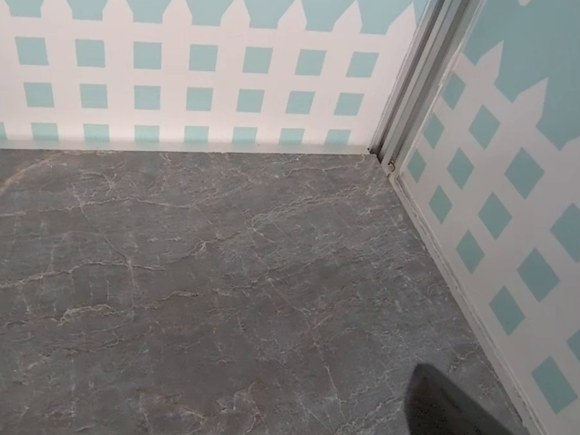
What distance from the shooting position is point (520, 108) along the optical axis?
16.24 inches

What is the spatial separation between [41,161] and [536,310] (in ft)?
1.54

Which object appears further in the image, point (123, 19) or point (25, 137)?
point (25, 137)

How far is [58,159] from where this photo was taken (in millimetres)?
417

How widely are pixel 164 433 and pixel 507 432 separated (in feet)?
0.85

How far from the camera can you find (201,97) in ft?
1.56

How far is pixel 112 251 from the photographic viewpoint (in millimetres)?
367

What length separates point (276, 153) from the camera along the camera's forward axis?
0.50 meters

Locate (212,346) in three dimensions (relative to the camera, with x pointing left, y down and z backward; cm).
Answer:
(6.2, 9.0, -34.0)

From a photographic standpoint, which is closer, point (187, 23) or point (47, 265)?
point (47, 265)

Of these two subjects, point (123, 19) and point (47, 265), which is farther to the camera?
point (123, 19)

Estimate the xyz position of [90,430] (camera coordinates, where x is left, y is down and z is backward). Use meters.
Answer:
(0.131, 0.130, -0.281)

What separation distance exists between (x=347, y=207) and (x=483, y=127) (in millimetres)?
144

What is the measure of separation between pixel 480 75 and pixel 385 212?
0.15 m

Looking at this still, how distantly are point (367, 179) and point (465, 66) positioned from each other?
144 millimetres

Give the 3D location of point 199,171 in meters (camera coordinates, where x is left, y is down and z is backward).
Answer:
(0.100, -0.047, -0.457)

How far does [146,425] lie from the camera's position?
29.3 centimetres

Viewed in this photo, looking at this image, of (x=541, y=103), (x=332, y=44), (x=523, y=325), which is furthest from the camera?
(x=332, y=44)

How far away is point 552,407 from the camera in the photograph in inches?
16.33

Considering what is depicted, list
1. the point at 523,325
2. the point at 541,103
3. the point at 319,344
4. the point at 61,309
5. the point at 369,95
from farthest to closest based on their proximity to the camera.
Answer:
the point at 369,95 → the point at 523,325 → the point at 541,103 → the point at 319,344 → the point at 61,309

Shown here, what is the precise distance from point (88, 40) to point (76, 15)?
27 mm

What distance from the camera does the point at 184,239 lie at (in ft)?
1.30

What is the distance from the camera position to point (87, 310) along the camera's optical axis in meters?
0.33
